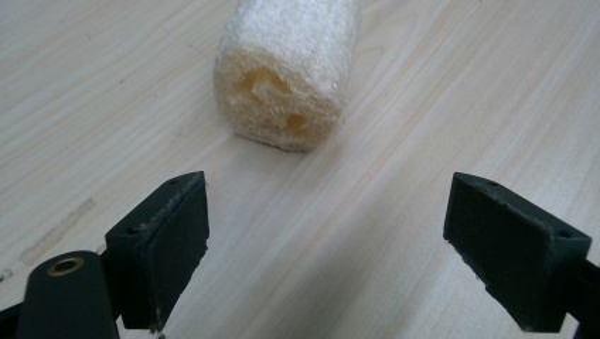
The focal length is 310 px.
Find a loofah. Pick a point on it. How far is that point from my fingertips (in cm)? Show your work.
Where the fingertips would meet: pixel (326, 190), depth ≈ 11.4 cm
Loofah: pixel (283, 72), depth ≈ 11.7 cm
Forward = object depth - fingertip depth = 11.7 - 11.4 = 0.3 cm
Right of the fingertips ≈ -1.6 cm
Down from the fingertips ≈ -4.5 cm
Total distance = sqrt(forward^2 + right^2 + down^2) = sqrt(0.3^2 + (-1.6)^2 + (-4.5)^2) = 4.8 cm
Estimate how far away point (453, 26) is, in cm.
20.5
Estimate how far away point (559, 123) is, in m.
0.17
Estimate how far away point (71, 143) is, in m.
0.17
